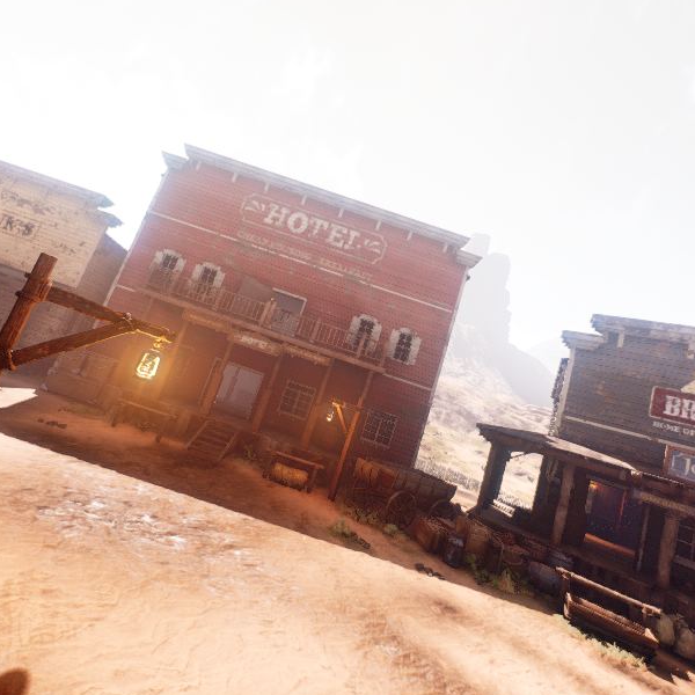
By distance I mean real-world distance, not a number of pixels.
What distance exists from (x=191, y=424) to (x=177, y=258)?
856 cm

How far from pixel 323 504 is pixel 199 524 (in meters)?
4.97

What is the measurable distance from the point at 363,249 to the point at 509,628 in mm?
15515

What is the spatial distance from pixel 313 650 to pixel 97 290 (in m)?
19.8

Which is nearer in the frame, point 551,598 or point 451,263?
point 551,598

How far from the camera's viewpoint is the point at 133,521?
6221 mm

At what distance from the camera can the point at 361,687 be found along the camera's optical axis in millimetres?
4191

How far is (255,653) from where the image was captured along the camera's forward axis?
13.6ft

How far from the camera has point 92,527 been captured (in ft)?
18.4

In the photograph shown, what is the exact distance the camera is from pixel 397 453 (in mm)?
17148

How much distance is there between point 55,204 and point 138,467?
52.7 feet

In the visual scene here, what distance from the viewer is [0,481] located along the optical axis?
606 cm

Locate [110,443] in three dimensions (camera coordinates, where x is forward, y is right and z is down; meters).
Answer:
(10.18, -6.50, 2.61)

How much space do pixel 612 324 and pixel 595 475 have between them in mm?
5288

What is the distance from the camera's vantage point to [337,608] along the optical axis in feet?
18.6

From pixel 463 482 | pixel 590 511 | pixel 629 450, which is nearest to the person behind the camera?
pixel 629 450

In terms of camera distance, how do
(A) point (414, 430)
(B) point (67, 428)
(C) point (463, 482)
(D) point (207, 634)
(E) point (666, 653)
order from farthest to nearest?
(C) point (463, 482) > (A) point (414, 430) > (B) point (67, 428) > (E) point (666, 653) > (D) point (207, 634)

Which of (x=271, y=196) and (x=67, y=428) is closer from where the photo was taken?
(x=67, y=428)

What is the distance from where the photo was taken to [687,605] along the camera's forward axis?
947cm

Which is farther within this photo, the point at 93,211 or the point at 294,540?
the point at 93,211

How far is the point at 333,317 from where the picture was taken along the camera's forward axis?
17.9 metres

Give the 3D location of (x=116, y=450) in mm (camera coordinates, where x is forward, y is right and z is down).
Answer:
(9751, -6068, 2678)

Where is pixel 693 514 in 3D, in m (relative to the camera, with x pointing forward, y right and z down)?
(9.82, 9.00, 4.35)
